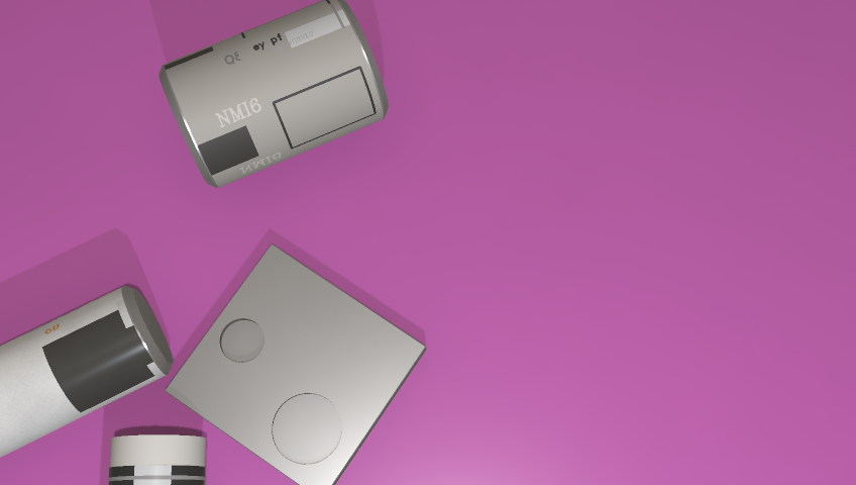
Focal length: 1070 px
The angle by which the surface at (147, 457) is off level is 2 degrees.
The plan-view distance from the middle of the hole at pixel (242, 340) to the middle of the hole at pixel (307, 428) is 6.1 cm.
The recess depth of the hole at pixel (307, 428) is 0.3 cm.
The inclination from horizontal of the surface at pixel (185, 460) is 48 degrees.
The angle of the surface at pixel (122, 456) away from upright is 56 degrees.
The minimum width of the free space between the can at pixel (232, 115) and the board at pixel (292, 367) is 4.0 cm.
